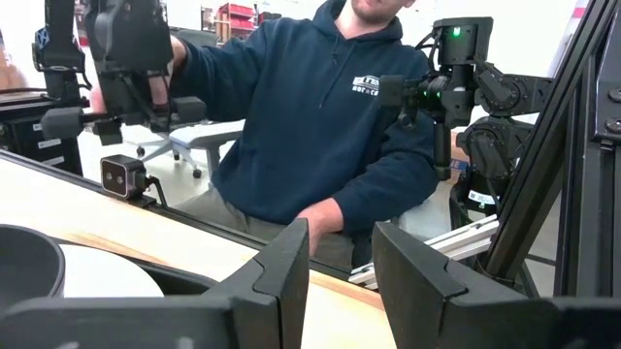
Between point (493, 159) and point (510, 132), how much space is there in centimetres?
4.2

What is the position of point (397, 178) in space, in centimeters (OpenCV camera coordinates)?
(12.9, 0.2, 48.1)

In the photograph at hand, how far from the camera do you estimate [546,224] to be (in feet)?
0.753

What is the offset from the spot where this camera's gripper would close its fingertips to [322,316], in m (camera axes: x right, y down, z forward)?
(-0.002, 0.100, 0.158)

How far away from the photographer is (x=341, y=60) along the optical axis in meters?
0.515

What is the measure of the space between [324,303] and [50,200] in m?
0.335

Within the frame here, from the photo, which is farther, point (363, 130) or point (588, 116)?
point (363, 130)

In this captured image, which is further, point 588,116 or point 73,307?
point 588,116

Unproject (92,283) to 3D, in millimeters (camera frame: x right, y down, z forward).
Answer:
(-171, 82, 241)

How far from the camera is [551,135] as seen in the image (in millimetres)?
213

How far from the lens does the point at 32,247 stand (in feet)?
0.588

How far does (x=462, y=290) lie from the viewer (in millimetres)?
60

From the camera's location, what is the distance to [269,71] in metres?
0.542

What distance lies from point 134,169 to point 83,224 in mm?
87

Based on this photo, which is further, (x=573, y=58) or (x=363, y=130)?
(x=363, y=130)

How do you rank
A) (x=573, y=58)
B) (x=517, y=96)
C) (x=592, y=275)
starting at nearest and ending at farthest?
1. (x=592, y=275)
2. (x=573, y=58)
3. (x=517, y=96)

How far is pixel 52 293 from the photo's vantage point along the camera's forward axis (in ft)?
0.497

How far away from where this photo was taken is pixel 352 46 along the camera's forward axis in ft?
1.683

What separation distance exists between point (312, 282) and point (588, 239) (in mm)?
212

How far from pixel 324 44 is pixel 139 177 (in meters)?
0.351

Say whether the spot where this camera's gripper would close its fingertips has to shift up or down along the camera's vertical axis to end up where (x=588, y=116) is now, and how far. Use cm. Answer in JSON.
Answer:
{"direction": "up", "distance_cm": 5.3}

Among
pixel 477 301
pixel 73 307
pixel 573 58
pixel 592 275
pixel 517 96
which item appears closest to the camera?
pixel 73 307

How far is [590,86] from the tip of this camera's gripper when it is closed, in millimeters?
182

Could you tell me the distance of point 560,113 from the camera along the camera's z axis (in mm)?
209

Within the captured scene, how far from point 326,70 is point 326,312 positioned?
38.3 centimetres

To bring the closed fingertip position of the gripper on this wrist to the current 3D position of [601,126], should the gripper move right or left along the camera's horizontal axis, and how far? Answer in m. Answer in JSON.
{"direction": "right", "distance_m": 0.143}

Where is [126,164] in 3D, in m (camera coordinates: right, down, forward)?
(-0.227, -0.016, 0.380)
